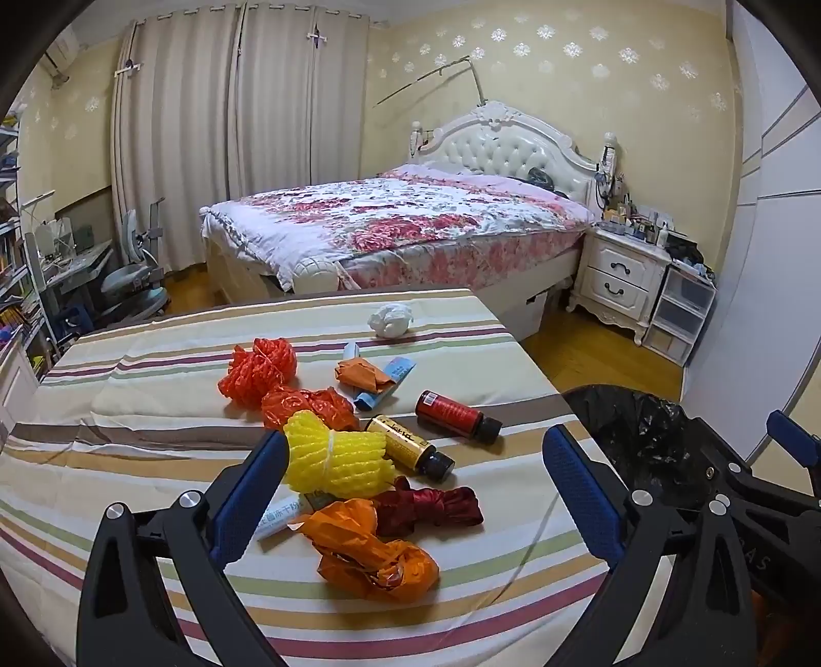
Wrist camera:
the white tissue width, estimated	0.048 meters
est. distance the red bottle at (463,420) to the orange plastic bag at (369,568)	0.139 meters
